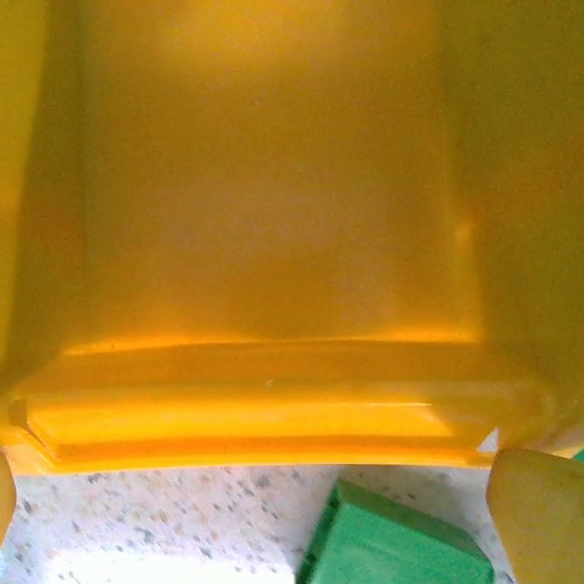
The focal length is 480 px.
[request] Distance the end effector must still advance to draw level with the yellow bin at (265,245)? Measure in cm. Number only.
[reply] 5.6
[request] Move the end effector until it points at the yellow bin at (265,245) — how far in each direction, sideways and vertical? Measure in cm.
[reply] right by 0.5, up by 2.7
